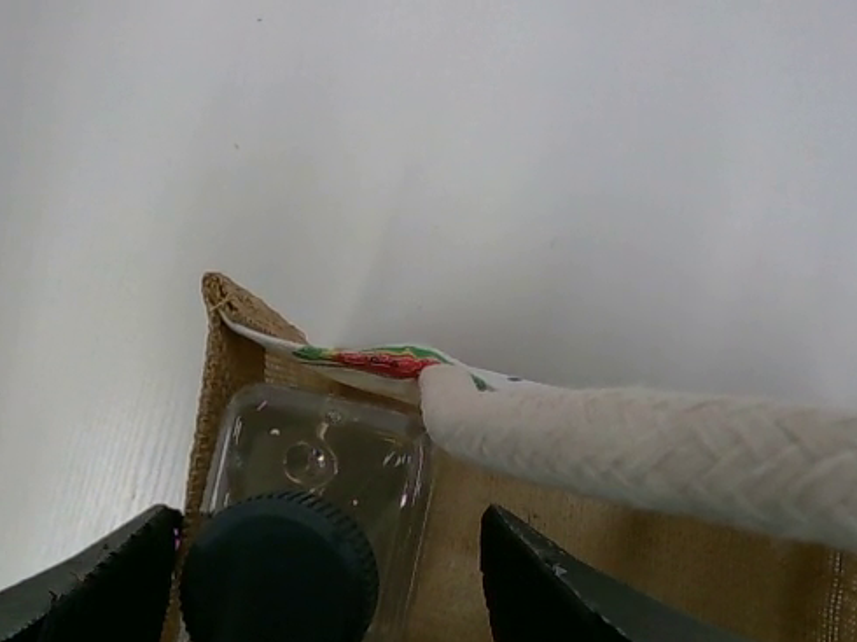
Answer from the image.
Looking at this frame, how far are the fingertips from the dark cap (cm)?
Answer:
3 cm.
